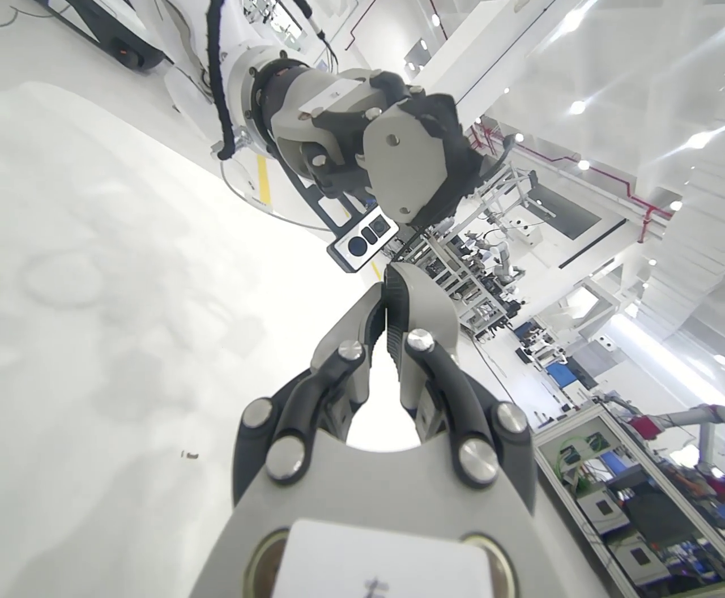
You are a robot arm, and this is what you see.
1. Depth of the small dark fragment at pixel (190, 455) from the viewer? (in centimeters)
19.3
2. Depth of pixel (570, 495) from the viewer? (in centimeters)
225.6
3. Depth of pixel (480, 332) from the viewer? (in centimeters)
440.7
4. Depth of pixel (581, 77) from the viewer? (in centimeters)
473.6
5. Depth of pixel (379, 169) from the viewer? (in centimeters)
13.0
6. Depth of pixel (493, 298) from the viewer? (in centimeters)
381.1
